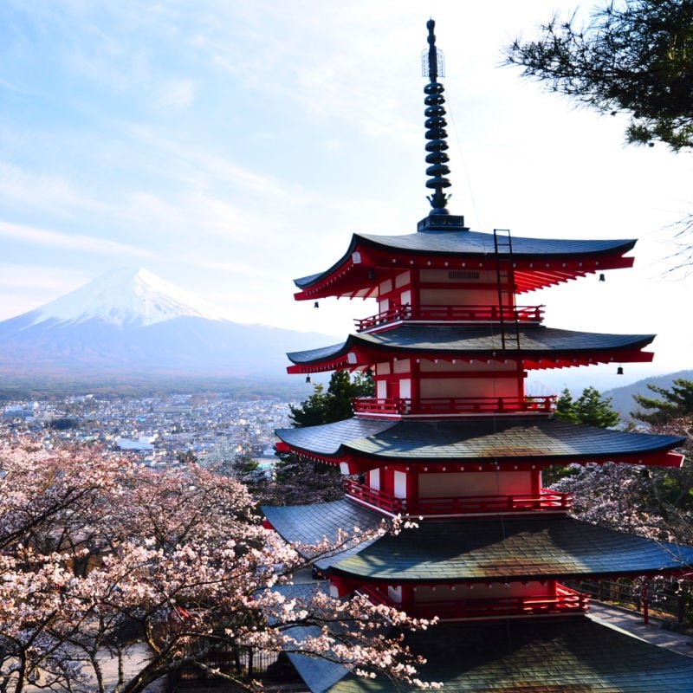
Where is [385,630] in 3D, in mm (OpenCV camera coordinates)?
(671, 4938, 11180)

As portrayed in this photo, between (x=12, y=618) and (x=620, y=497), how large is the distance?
22279 millimetres

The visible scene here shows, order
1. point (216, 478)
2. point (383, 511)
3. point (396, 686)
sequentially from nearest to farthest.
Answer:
point (396, 686), point (383, 511), point (216, 478)

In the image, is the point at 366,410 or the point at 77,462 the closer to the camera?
the point at 366,410

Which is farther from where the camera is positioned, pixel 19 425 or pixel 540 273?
pixel 19 425

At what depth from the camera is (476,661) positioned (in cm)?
1053

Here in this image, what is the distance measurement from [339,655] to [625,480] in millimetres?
19458

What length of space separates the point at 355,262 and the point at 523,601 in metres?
7.00

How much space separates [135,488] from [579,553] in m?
21.0

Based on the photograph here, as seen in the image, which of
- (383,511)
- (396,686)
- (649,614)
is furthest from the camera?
(649,614)

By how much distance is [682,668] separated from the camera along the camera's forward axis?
10.6m

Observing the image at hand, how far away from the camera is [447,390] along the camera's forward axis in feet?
42.8

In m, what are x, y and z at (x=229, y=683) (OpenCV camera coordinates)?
(-3.17, 9.10, 17.36)

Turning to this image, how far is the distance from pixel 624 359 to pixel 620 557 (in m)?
3.71

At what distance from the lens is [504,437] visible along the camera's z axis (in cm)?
1230

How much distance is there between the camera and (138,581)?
384 inches

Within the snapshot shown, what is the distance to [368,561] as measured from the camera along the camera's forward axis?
10.5 metres

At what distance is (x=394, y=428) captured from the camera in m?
12.4

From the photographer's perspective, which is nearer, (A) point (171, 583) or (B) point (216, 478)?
(A) point (171, 583)

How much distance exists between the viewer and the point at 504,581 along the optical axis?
416 inches

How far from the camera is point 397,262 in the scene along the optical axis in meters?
12.7

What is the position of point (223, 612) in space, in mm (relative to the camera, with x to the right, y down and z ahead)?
(-2177, 4698, 11328)

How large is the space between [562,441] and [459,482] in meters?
2.11
